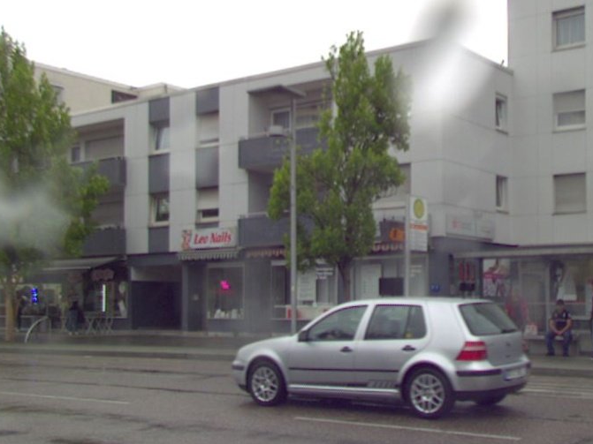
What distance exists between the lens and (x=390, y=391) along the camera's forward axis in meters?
10.4

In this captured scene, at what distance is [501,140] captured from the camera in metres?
30.5

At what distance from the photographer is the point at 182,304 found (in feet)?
111

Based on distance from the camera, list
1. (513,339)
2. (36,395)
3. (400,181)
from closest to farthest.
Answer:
(513,339)
(36,395)
(400,181)

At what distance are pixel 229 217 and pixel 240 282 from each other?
2.38m

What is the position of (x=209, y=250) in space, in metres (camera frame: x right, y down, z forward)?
(-3.23, 1.05, 33.08)

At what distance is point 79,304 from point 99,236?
4257mm

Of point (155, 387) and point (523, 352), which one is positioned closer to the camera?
point (523, 352)

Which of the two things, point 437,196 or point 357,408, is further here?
point 437,196

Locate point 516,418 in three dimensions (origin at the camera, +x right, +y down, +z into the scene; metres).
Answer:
(2.54, 2.20, 9.92)

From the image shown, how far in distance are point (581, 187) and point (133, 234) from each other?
57.1ft

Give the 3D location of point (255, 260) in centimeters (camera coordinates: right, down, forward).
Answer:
(-141, 136, 3156)

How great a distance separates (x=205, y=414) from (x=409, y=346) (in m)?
2.67

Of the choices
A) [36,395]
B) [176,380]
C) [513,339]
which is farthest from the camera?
[176,380]

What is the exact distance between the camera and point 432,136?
27.2 m

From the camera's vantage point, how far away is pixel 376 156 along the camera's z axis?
2196 centimetres

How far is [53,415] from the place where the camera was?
36.5ft

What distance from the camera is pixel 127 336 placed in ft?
115

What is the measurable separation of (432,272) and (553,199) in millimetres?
5997

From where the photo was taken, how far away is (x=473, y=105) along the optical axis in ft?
94.9

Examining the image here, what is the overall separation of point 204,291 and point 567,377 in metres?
25.5

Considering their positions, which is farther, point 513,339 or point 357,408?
point 357,408

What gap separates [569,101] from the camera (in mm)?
29843
